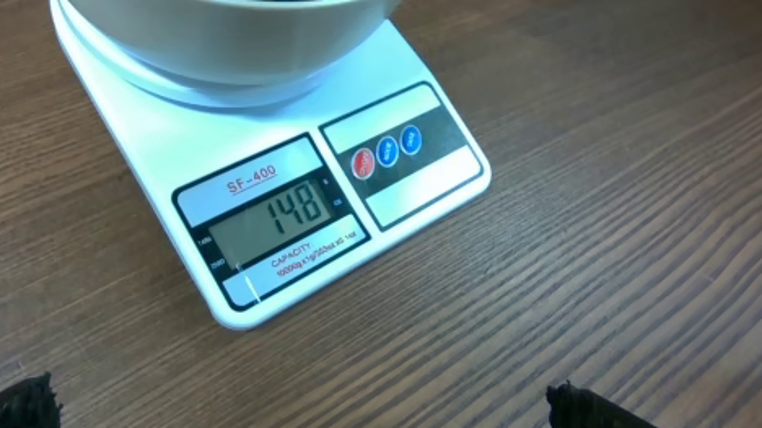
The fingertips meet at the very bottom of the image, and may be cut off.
How much reach is still needed along the approach axis to get level with the display at pixel (290, 210)? Reply in plain English.
About 13.3 centimetres along the axis.
what's the side-to-side gap from the fingers to the display at pixel (290, 210)
Reply in plain English.
Approximately 1.0 centimetres to the left.
